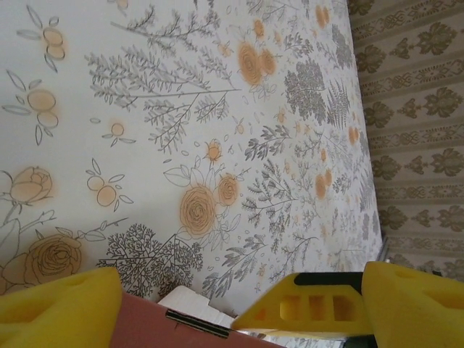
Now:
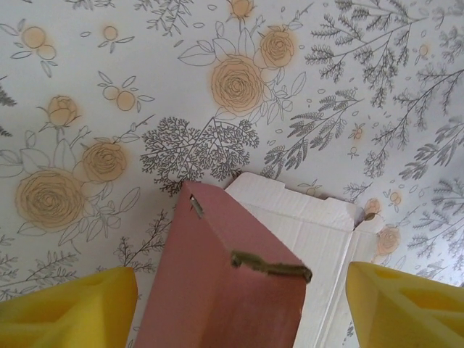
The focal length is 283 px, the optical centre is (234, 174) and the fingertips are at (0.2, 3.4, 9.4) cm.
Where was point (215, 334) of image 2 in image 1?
out of view
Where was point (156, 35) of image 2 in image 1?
[153, 148]
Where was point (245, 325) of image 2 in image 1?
out of view
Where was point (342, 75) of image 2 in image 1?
[259, 223]
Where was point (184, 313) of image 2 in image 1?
out of view
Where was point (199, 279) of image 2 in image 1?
out of view
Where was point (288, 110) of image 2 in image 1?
[226, 242]
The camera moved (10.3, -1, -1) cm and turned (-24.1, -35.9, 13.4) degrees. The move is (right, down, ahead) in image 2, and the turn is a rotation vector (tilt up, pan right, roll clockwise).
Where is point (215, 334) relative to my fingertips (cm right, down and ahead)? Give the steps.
In image 1: out of view, so can't triangulate
Estimated depth ~ 7.9 cm
Right of the camera = (x - centre x) * depth / focal length = (215 - 234) * 7.9 / 283 = -0.5 cm
Down from the camera = (y - centre y) * depth / focal length = (334 - 174) * 7.9 / 283 = 4.5 cm
Offset = (right, down, depth) - fingertips = (-0.5, 4.5, 7.9) - (0.2, 3.4, 9.4) = (-0.7, 1.1, -1.5) cm
Would the fingertips close on that exact spot? yes
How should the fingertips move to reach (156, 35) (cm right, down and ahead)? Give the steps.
In image 1: (153, 148)
Lens distortion: small
Without the rotation = (153, 148) rotated by (24.1, 35.9, -13.4) degrees = (318, 11)
Disparity in x = 318 - 156 = 162 px
Pixels from centre = 318 - 234 = 84 px
Depth = (focal length * move right - pixels from centre * move ahead) / disparity = (283 * 10.3 - 84 * (-1)) / 162 = (2914.9 - (-84)) / 162 = 2998.9 / 162 = 18.5 cm
Right of the camera = (x - centre x) * depth / focal length = (156 - 234) * 18.5 / 283 = -5.1 cm
Down from the camera = (y - centre y) * depth / focal length = (35 - 174) * 18.5 / 283 = -9.1 cm
Offset = (right, down, depth) - fingertips = (-5.1, -9.1, 18.5) - (0.2, 3.4, 9.4) = (-5.3, -12.5, 9.1) cm
Would the fingertips close on that exact spot? no
